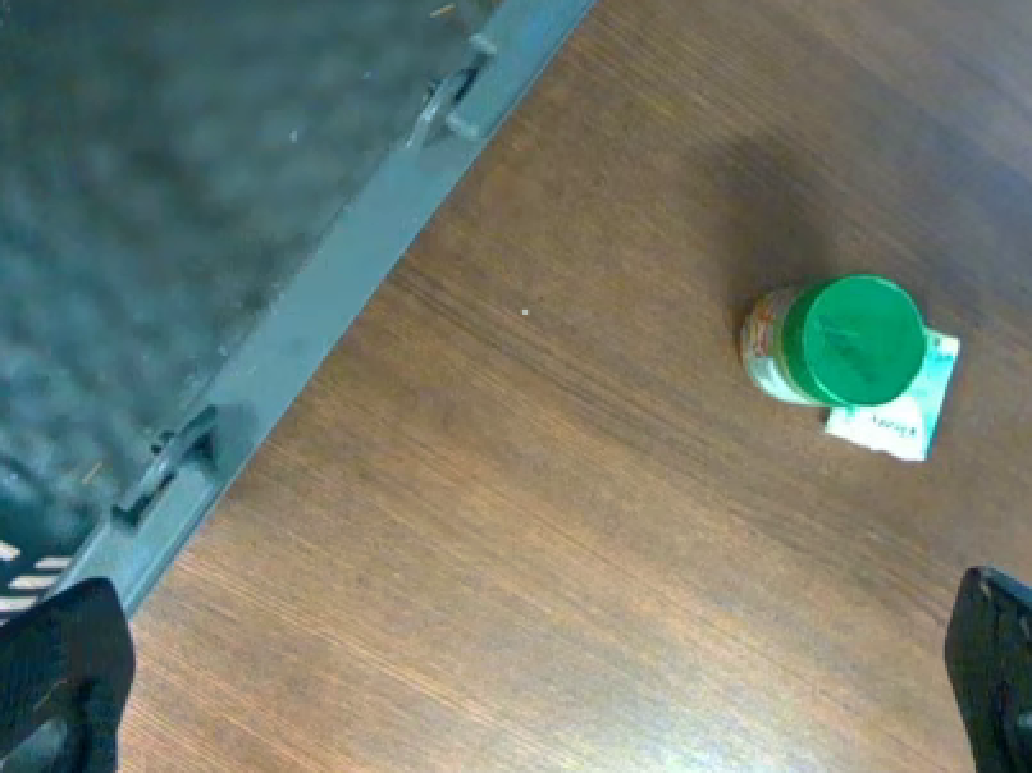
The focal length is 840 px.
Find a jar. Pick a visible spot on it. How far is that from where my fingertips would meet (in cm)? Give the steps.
Where the fingertips would meet: at (537, 620), depth ≈ 9.5 cm
Jar: at (836, 339), depth ≈ 40.7 cm
Forward = object depth - fingertip depth = 40.7 - 9.5 = 31.2 cm
Right of the fingertips ≈ 14.3 cm
Down from the fingertips ≈ -2.8 cm
Total distance = √(forward² + right² + down²) = √(31.2² + 14.3² + (-2.8)²) = 34.4 cm
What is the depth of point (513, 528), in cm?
46.1
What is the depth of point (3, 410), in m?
0.422
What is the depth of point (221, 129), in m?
0.446
